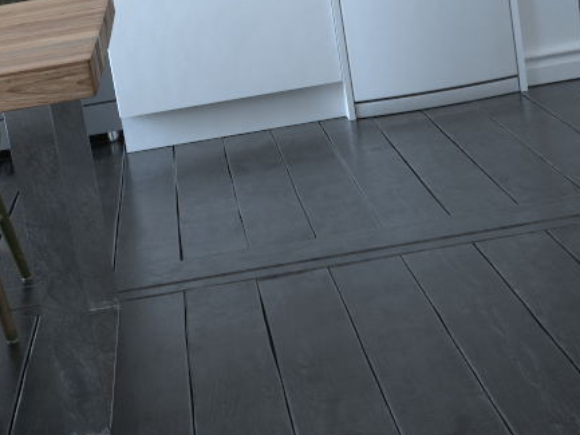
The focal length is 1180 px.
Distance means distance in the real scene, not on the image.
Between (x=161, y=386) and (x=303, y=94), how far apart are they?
77.4 inches

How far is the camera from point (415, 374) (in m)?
2.28

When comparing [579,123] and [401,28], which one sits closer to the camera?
[579,123]

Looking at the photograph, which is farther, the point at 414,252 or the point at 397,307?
the point at 414,252

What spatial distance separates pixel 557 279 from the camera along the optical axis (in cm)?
260

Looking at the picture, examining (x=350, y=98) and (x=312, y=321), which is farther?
(x=350, y=98)

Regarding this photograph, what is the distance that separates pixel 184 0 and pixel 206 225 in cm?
102

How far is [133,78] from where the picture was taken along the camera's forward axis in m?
4.00

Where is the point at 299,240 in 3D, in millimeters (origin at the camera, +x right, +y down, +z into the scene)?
(22, 55, 3048)

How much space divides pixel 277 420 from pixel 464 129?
1848 millimetres

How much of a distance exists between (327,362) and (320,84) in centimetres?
193

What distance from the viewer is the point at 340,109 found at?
4186 mm

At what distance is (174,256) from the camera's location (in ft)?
10.1

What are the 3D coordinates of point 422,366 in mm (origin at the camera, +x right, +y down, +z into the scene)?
(244, 272, 2307)

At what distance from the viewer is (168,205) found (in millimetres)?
3487

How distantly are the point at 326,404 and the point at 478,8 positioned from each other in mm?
2186

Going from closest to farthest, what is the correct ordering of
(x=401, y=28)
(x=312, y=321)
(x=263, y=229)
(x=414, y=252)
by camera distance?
(x=312, y=321), (x=414, y=252), (x=263, y=229), (x=401, y=28)

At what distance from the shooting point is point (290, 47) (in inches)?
159

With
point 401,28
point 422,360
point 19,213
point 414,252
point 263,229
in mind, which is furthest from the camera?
point 401,28

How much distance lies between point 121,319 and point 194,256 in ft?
1.24

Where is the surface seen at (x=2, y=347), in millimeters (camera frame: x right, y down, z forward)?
(-643, 289, 2652)

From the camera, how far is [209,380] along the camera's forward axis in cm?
236

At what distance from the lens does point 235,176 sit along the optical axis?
3666mm
